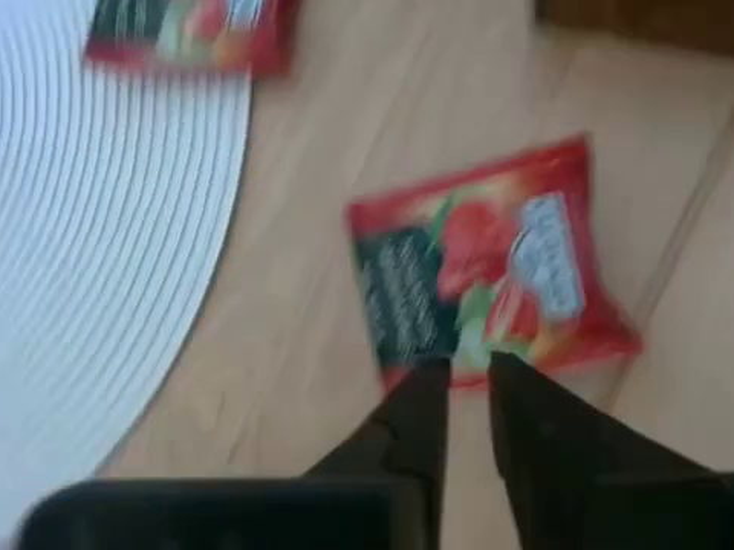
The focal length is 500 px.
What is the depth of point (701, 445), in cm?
13.0
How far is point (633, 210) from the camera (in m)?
0.14
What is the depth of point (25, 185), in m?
0.19
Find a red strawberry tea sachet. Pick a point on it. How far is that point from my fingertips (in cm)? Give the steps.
Where the fingertips would meet: pixel (462, 366), depth ≈ 11.0 cm
Red strawberry tea sachet: pixel (476, 257), depth ≈ 14.0 cm
Ahead = object depth - fingertip depth = 14.0 - 11.0 = 3.0 cm
Right of the fingertips ≈ 0.7 cm
Down from the fingertips ≈ -2.5 cm
Straight-line distance = √(ahead² + right² + down²) = √(3.0² + 0.7² + (-2.5)²) = 4.0 cm
